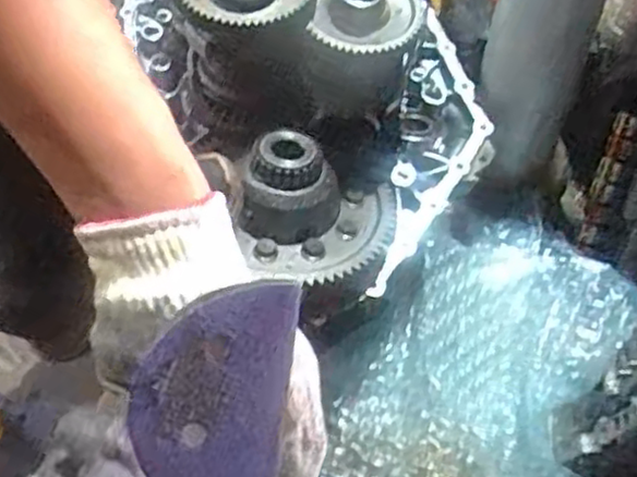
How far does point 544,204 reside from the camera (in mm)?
981

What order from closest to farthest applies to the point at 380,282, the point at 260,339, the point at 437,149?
the point at 260,339 → the point at 380,282 → the point at 437,149

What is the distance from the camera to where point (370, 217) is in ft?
2.556

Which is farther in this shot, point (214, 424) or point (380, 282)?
point (380, 282)

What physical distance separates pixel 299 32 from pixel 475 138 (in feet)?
0.873

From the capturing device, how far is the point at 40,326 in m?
0.648

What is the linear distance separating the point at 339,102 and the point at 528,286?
32.5cm

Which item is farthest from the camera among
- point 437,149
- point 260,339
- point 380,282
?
point 437,149

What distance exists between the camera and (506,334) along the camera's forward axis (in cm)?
86.5

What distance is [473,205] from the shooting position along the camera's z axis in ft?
3.250

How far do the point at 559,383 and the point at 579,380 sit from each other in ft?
0.070

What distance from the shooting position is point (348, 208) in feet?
2.491

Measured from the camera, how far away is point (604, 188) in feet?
3.008

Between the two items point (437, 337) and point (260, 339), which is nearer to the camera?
point (260, 339)

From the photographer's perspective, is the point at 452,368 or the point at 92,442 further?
the point at 452,368

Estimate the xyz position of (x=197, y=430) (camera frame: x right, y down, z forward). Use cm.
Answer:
(-4.8, 7.5, 30.8)

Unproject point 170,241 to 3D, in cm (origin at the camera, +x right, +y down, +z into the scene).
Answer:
(-6.1, 0.1, 31.6)

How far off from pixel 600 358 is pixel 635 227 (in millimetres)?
178

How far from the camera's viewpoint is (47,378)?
827 millimetres

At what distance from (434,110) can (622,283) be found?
0.273 metres

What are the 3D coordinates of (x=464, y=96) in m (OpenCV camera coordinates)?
(0.167, -0.166, 0.895)

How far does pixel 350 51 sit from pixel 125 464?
482mm

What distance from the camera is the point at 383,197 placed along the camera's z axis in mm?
803
